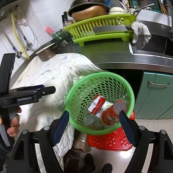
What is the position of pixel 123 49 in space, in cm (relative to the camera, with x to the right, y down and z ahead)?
(17.8, -18.5, 34.3)

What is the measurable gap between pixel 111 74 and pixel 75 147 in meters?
0.70

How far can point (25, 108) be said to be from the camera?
0.31 m

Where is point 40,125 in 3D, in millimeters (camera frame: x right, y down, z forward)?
(-160, 128, 224)

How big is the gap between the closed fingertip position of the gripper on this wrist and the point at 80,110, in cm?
28.3

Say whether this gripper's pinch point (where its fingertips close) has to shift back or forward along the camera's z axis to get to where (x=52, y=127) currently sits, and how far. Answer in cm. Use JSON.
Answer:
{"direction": "back", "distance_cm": 5.1}

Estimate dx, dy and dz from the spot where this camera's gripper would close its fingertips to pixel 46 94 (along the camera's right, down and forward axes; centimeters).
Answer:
(-10.4, -2.6, 4.5)

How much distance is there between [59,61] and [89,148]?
0.85m

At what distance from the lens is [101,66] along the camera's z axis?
13.17 inches

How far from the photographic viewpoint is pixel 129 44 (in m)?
0.36

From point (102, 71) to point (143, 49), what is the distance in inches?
9.15

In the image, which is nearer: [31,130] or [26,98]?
[26,98]

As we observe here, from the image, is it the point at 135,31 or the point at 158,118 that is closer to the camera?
the point at 135,31

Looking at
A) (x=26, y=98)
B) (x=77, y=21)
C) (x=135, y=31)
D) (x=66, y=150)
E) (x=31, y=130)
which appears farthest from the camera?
(x=77, y=21)

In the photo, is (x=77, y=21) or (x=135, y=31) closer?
(x=135, y=31)

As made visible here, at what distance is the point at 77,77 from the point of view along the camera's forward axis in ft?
1.27

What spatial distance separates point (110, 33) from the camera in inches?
14.75

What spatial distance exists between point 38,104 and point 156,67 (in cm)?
48.6

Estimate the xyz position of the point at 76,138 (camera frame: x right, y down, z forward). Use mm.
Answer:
(-101, 490, 659)

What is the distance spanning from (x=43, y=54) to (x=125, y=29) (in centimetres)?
56.8

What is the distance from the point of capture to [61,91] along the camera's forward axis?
320 mm

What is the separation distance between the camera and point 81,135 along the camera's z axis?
26.24 inches

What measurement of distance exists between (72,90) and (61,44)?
53.1 centimetres

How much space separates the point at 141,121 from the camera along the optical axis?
0.68 meters

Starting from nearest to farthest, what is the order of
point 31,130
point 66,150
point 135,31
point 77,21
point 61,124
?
point 61,124 < point 31,130 < point 135,31 < point 66,150 < point 77,21

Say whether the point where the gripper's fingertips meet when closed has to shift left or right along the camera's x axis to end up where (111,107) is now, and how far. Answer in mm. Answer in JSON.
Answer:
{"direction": "right", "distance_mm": 76}

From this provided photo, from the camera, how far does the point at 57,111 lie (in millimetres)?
293
